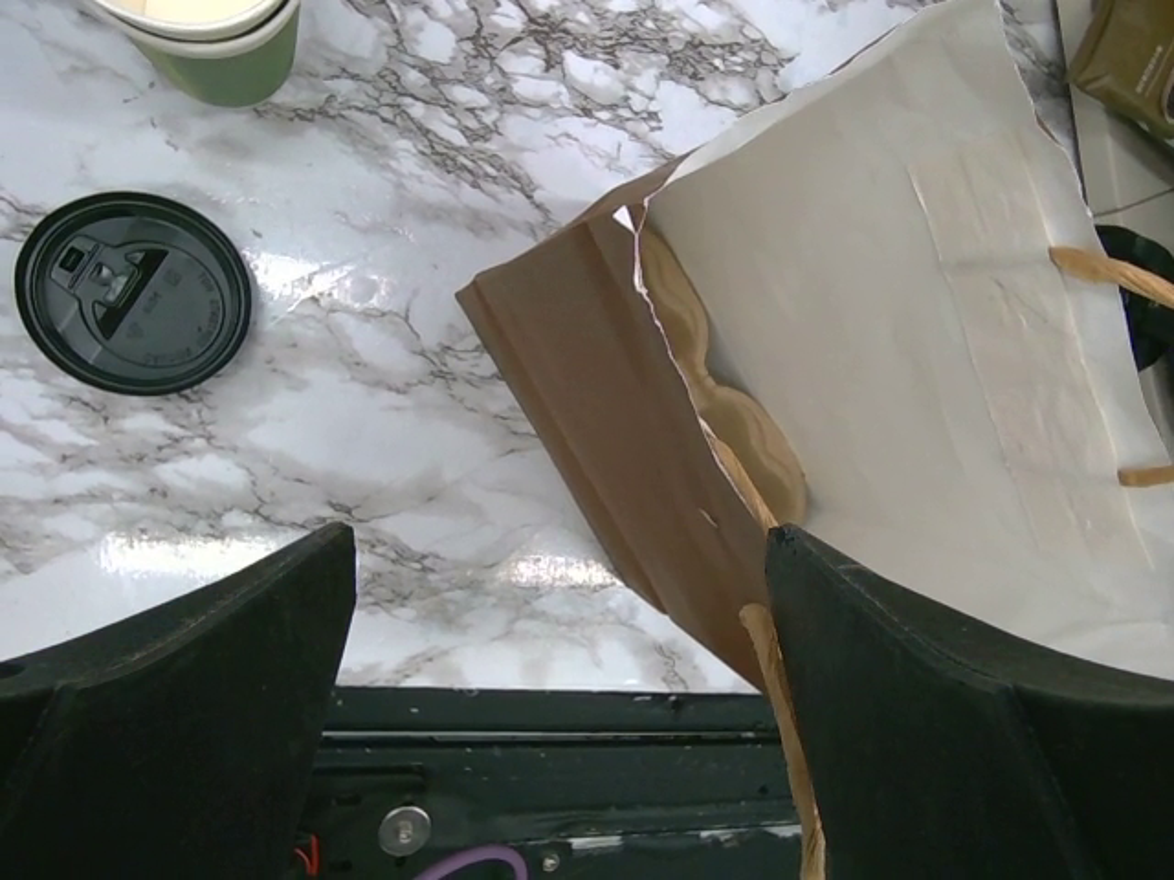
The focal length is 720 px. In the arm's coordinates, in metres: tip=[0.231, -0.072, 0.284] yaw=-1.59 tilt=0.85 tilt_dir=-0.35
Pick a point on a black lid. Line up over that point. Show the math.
Black lid: at (132, 288)
Going straight down, the gripper lands at: (414, 443)
Gap right in the picture ≈ -0.132 m
Gap up in the picture ≈ 0.078 m
Picture right, in the arm's axes = (cos(yaw), sin(yaw)) = (cos(-1.59), sin(-1.59)) = (-0.019, -1.000)
Picture up, in the arm's axes = (-sin(yaw), cos(yaw)) = (1.000, -0.019)
Move = gap right × picture right + gap up × picture up = -0.132 × (-0.019, -1.000) + 0.078 × (1.000, -0.019) = (0.081, 0.131) m
New position = tip + move = (0.231, -0.072) + (0.081, 0.131) = (0.312, 0.059) m
Length of the move = √(0.081² + 0.131²) = 0.154 m
Lined up already (within 0.02 m)? 0.154 ≥ 0.02, so no
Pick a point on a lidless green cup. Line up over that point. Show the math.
Lidless green cup: at (233, 72)
Going straight down, the gripper lands at: (414, 443)
Gap right in the picture ≈ -0.079 m
Gap up in the picture ≈ 0.162 m
Picture right, in the arm's axes = (cos(yaw), sin(yaw)) = (cos(-1.59), sin(-1.59)) = (-0.019, -1.000)
Picture up, in the arm's axes = (-sin(yaw), cos(yaw)) = (1.000, -0.019)
Move = gap right × picture right + gap up × picture up = -0.079 × (-0.019, -1.000) + 0.162 × (1.000, -0.019) = (0.164, 0.076) m
New position = tip + move = (0.231, -0.072) + (0.164, 0.076) = (0.395, 0.004) m
Length of the move = √(0.164² + 0.076²) = 0.181 m
Lined up already (within 0.02 m)? 0.181 ≥ 0.02, so no
